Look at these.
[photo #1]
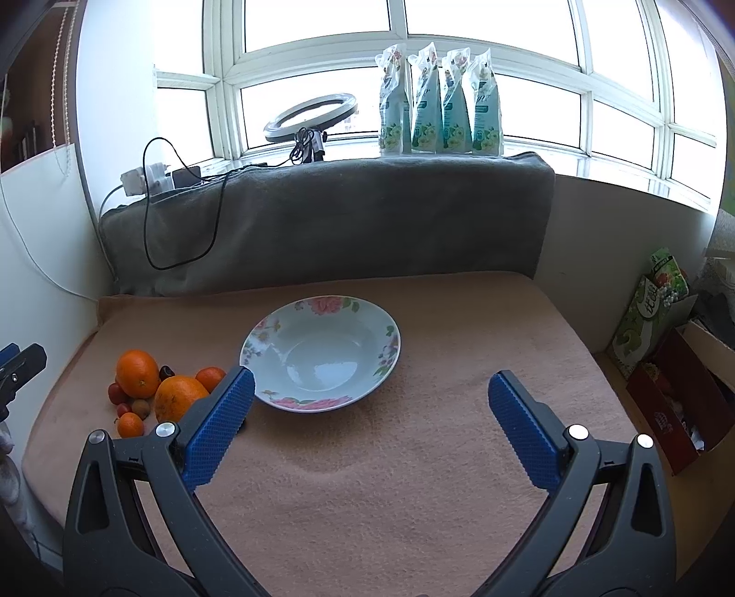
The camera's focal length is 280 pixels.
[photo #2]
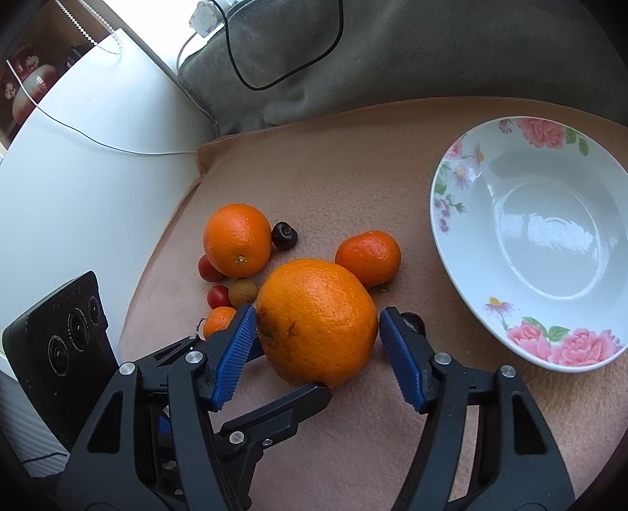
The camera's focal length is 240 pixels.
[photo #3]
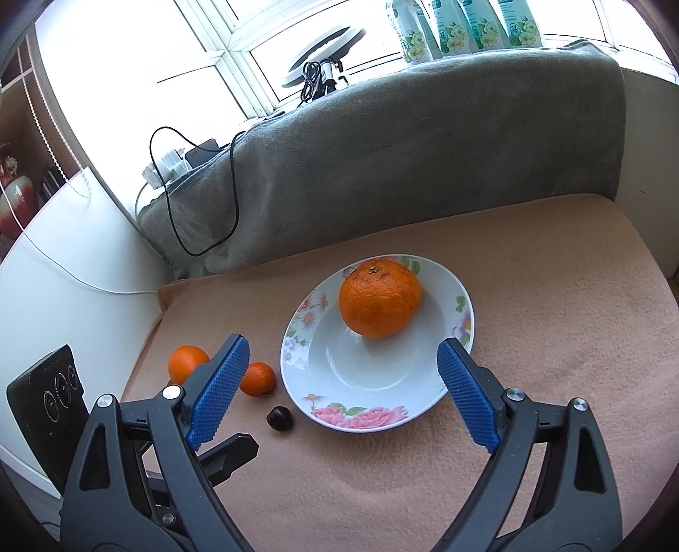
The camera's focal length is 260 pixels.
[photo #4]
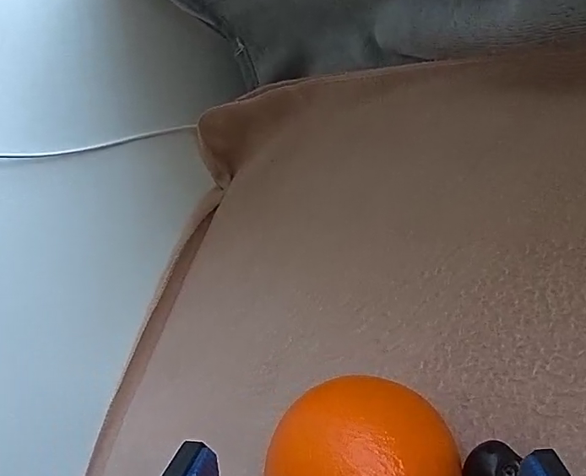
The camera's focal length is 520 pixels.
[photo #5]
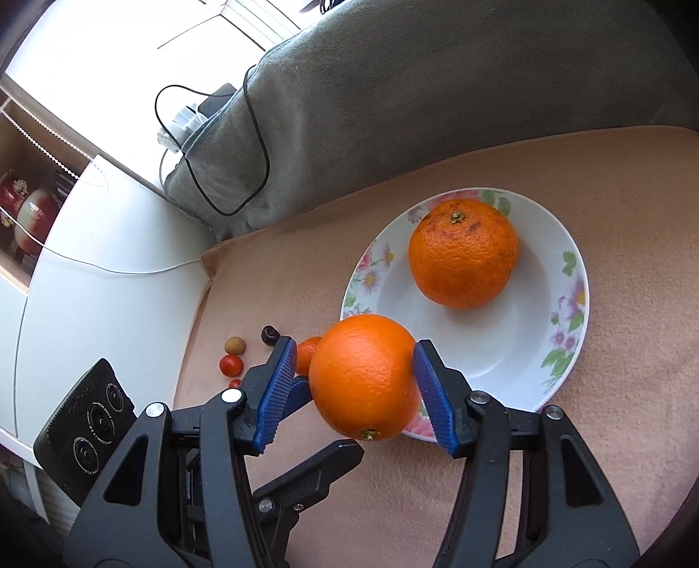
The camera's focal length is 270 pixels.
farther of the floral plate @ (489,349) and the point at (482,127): The point at (482,127).
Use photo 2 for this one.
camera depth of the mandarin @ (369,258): 134 mm.
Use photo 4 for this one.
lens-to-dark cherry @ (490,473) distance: 134 mm.
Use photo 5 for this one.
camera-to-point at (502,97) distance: 156 mm.
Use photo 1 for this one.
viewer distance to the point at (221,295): 433 mm.
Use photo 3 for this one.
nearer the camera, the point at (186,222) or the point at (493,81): The point at (493,81).
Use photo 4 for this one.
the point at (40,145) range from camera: 332 mm.
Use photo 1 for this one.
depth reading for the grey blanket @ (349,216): 378 mm.
